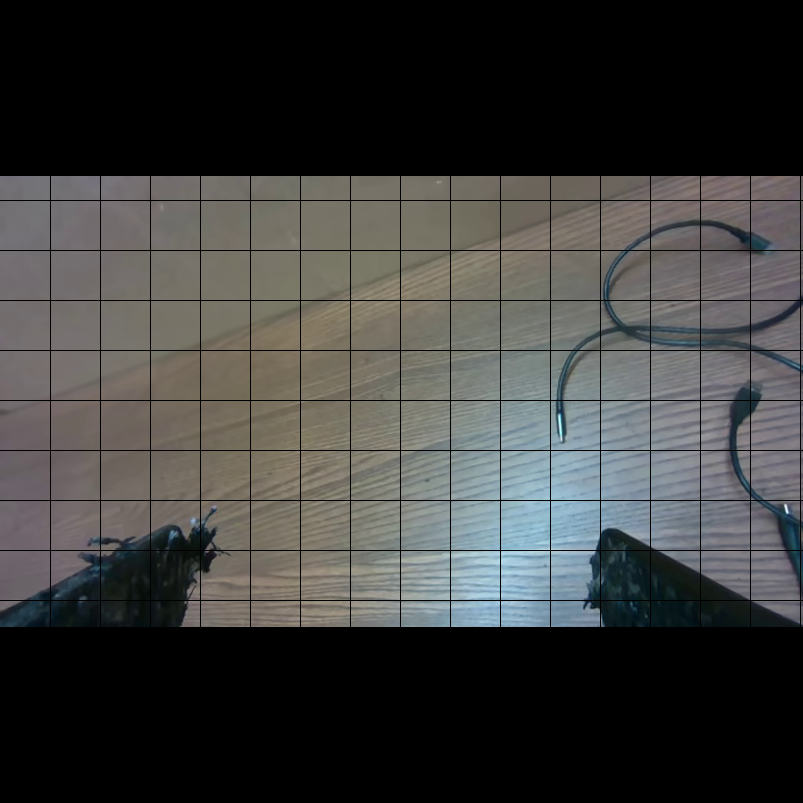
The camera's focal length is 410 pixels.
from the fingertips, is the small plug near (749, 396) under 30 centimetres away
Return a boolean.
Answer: False
